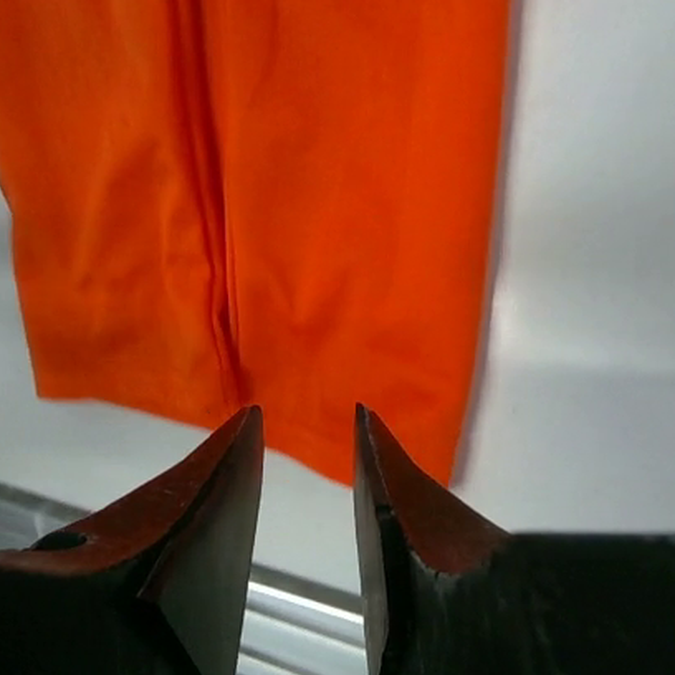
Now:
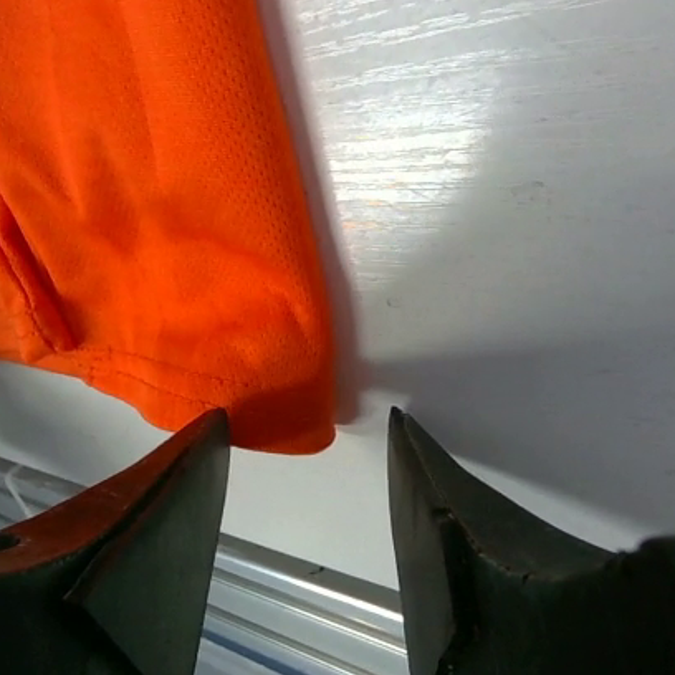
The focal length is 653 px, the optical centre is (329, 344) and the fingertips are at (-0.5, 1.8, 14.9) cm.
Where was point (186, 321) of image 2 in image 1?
[342, 403]
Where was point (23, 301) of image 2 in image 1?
[218, 368]
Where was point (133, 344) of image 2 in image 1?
[290, 412]
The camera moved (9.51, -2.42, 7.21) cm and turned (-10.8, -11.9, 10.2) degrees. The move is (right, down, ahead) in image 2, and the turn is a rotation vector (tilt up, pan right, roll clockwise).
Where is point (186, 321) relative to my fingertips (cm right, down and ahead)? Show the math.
In image 1: (342, 403)
Lens distortion: small
With the camera's turn undone = (342, 403) rotated by (10.8, 11.9, -10.2) degrees = (480, 264)
Shift in x = 480 − 186 = 294 px
Pixels from centre = 480 − 329 = 151 px
Depth = (focal length × move right − pixels from centre × move ahead) ÷ shift = (653 × 9.51 − 151 × 7.21) ÷ 294 = (6210.03 − 1088.71) ÷ 294 = 5121.32 ÷ 294 = 17.4 cm
Right of the camera = (x − centre x) × depth ÷ focal length = (186 − 329) × 17.4 ÷ 653 = -3.8 cm
Down from the camera = (y − centre y) × depth ÷ focal length = (321 − 344) × 17.4 ÷ 653 = -0.6 cm
From the fingertips = (right, down, depth) − fingertips = (-3.8, -0.6, 17.4) − (-0.5, 1.8, 14.9) = (-3.3, -2.4, 2.5) cm
If I closed now, would that point be between the fingertips? no
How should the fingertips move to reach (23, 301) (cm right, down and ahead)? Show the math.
In image 1: (218, 368)
Lens distortion: small
With the camera's turn undone = (218, 368) rotated by (10.8, 11.9, -10.2) degrees = (349, 252)
Shift in x = 349 − 23 = 326 px
Pixels from centre = 349 − 329 = 20 px
Depth = (focal length × move right − pixels from centre × move ahead) ÷ shift = (653 × 9.51 − 20 × 7.21) ÷ 326 = (6210.03 − 144.2) ÷ 326 = 6065.83 ÷ 326 = 18.6 cm
Right of the camera = (x − centre x) × depth ÷ focal length = (23 − 329) × 18.6 ÷ 653 = -8.7 cm
Down from the camera = (y − centre y) × depth ÷ focal length = (301 − 344) × 18.6 ÷ 653 = -1.2 cm
From the fingertips = (right, down, depth) − fingertips = (-8.7, -1.2, 18.6) − (-0.5, 1.8, 14.9) = (-8.2, -3.0, 3.7) cm
If I closed now, would that point be between the fingertips? no
